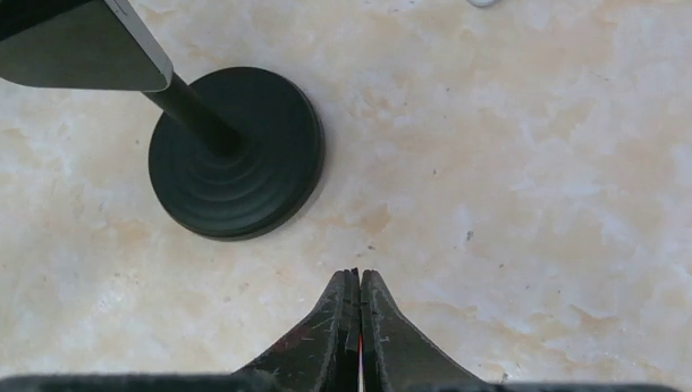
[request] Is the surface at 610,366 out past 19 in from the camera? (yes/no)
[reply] no
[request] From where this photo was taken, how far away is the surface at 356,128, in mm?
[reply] approximately 317 mm
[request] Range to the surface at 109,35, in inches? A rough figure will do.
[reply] approximately 6 in
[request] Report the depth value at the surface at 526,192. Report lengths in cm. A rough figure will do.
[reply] approximately 29 cm
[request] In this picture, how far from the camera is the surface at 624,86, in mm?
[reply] approximately 296 mm
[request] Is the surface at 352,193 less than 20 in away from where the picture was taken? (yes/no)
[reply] yes
